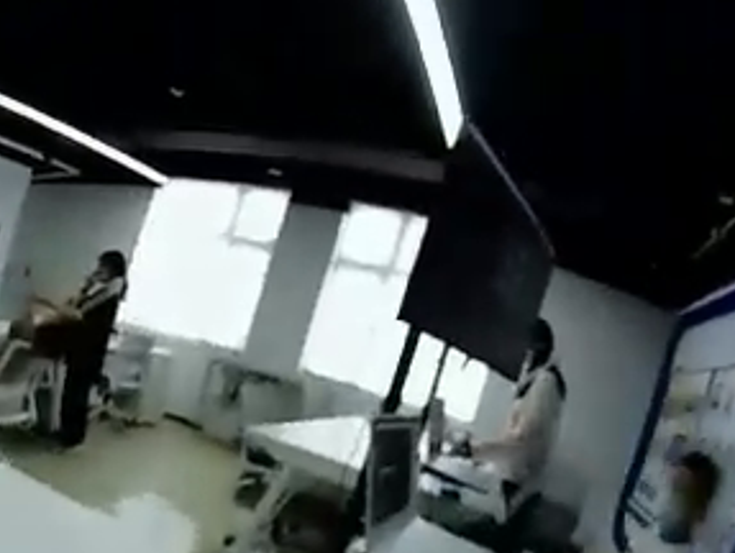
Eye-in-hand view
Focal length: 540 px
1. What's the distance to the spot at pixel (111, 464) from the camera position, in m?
It's roughly 2.913 meters from the lens.
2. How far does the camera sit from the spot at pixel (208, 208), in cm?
I'd estimate 508.7 centimeters.
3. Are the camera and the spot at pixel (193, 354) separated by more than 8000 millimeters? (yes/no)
no
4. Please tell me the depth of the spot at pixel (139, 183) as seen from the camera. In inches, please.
It's roughly 202.6 inches from the lens.
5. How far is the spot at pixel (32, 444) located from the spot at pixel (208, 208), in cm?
The distance is about 287.5 centimeters.
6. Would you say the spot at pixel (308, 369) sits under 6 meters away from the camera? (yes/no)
yes
